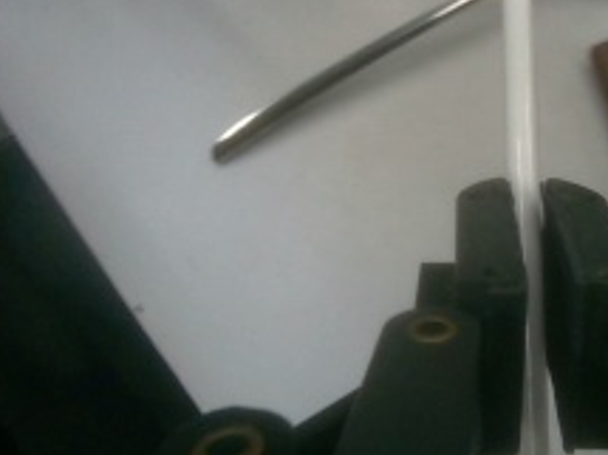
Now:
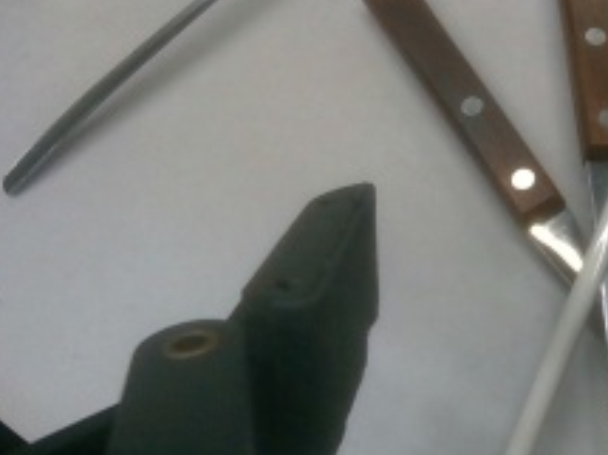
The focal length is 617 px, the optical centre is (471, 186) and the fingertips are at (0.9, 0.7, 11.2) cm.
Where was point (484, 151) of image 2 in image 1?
out of view
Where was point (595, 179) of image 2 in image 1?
out of view
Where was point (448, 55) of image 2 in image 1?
out of view
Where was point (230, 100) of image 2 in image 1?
[434, 127]
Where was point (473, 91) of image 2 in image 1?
out of view
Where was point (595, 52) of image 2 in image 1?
out of view
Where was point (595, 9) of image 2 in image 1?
out of view
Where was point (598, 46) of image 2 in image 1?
out of view
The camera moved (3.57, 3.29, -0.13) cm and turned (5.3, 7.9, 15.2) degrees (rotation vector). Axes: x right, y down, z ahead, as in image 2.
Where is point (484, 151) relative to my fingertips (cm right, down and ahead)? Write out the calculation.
Match in image 1: out of view, so can't triangulate
Depth by eye ~ 16.2 cm
Right of the camera = (x - centre x) * depth / focal length = (484 - 471) * 16.2 / 617 = 0.3 cm
Down from the camera = (y - centre y) * depth / focal length = (151 - 186) * 16.2 / 617 = -0.9 cm
From the fingertips = (right, down, depth) - fingertips = (0.3, -0.9, 16.2) - (0.9, 0.7, 11.2) = (-0.6, -1.6, 5.0) cm
Would closing now pinch that exact spot? no
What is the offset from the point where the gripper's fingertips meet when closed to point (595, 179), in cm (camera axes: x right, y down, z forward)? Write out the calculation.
Match in image 1: out of view, so can't triangulate
Depth by eye ~ 15.8 cm
Right of the camera = (x - centre x) * depth / focal length = (595 - 471) * 15.8 / 617 = 3.2 cm
Down from the camera = (y - centre y) * depth / focal length = (179 - 186) * 15.8 / 617 = -0.2 cm
From the fingertips = (right, down, depth) - fingertips = (3.2, -0.2, 15.8) - (0.9, 0.7, 11.2) = (2.3, -0.9, 4.6) cm
Would closing now pinch that exact spot? no
